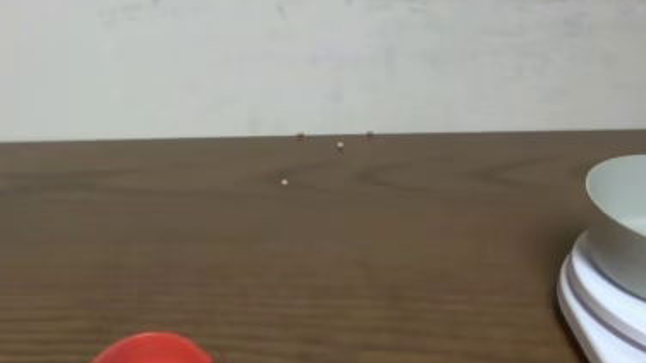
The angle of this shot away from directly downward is 62 degrees.
